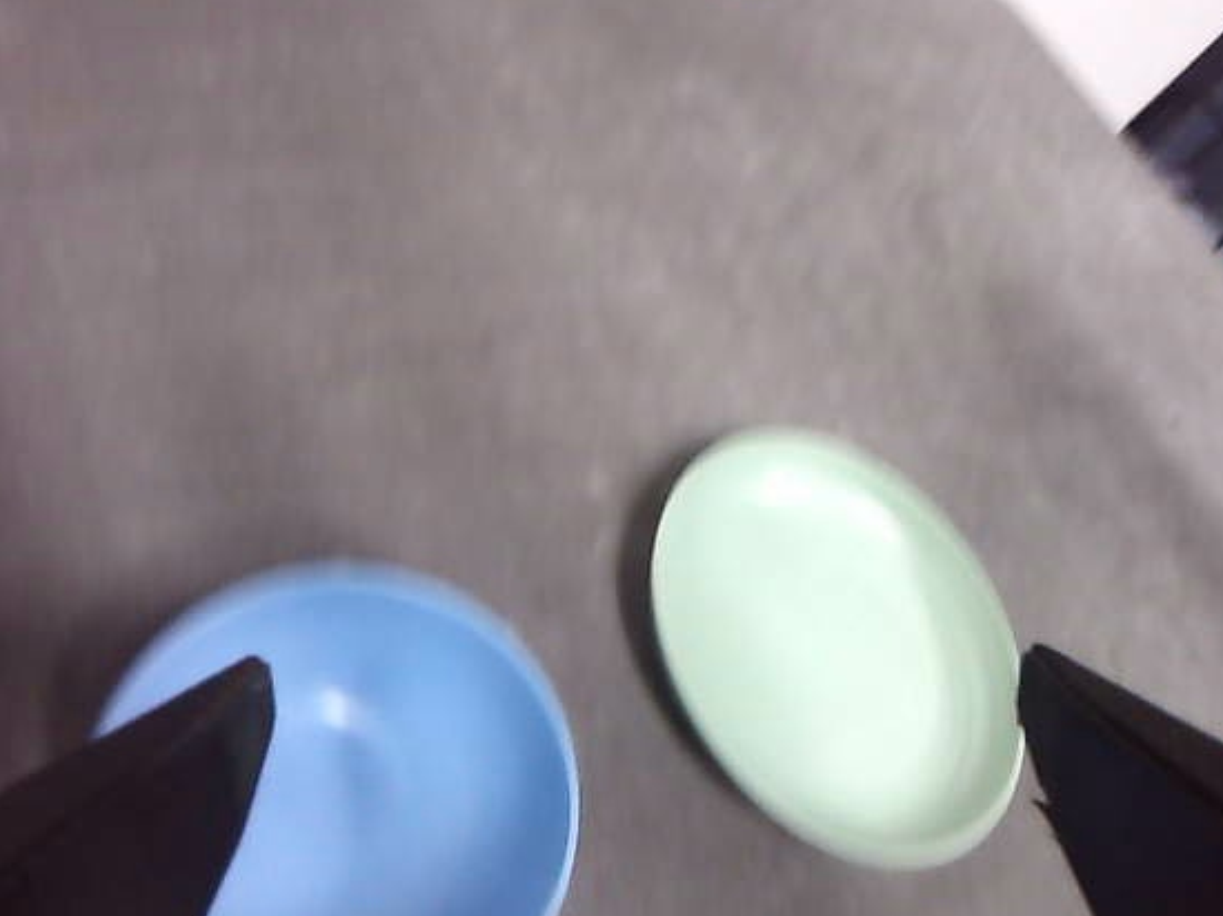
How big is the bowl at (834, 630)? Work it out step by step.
Actual size ~ 20.0 cm
Edge pixels: (708, 451), (970, 845)
Size in the image = sqrt((970 - 708)**2 + (845 - 451)**2) = 473 px
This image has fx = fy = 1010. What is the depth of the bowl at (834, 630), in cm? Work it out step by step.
Depth = focal length * actual size / size in the image = 1010 * 20.0 / 473 = 42.7 cm
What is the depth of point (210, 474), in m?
0.373
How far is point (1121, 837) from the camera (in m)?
0.099
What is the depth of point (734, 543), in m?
0.468
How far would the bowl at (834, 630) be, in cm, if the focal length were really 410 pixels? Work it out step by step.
Depth = focal length * actual size / size in the image = 410 * 20.0 / 473 = 17.3 cm
